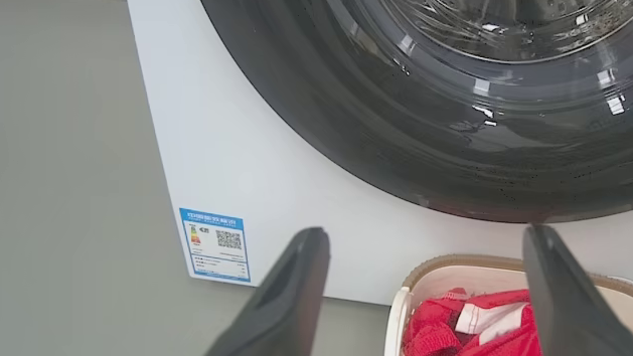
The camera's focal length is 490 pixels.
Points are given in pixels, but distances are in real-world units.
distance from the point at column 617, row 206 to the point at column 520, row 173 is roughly 9.0 centimetres
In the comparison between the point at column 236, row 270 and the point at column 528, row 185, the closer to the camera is the point at column 528, row 185.
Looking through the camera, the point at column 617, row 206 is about 38.0 centimetres away.
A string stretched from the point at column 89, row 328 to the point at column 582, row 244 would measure 52.4 centimetres.
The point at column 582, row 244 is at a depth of 45.3 centimetres.
